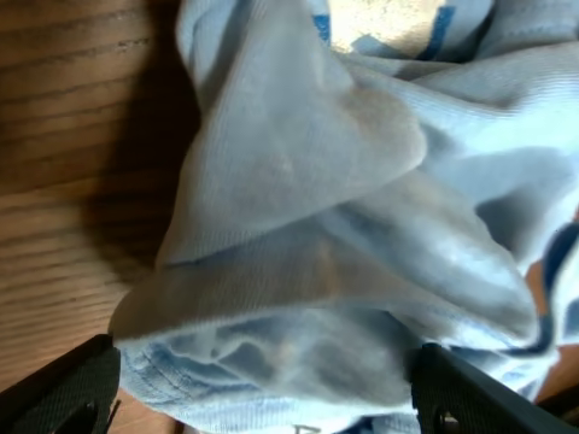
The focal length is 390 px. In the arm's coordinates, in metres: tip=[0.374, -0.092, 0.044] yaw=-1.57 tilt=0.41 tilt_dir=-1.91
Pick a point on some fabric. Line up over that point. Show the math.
Fabric: pixel (390, 175)
Spot straight below the gripper: (262, 350)
Offset right in the picture ~ 0.028 m
Offset up in the picture ~ 0.044 m
Picture right, in the arm's axes = (cos(yaw), sin(yaw)) = (cos(-1.57), sin(-1.57)) = (0.001, -1.000)
Picture up, in the arm's axes = (-sin(yaw), cos(yaw)) = (1.000, 0.001)
Move = offset right * picture right + offset up * picture up = 0.028 * (0.001, -1.000) + 0.044 * (1.000, 0.001) = (0.044, -0.028) m
Target = tip + move = (0.374, -0.092) + (0.044, -0.028) = (0.418, -0.120) m
Length of the move = sqrt(0.044**2 + (-0.028)**2) = 0.052 m
Lined up before moving (within 0.02 m)? 0.052 >= 0.02, so no
